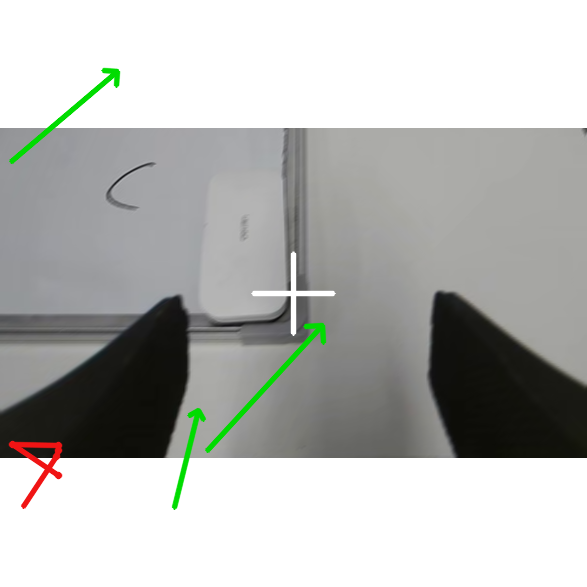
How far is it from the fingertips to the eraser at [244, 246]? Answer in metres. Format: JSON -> {"value_m": 0.245}
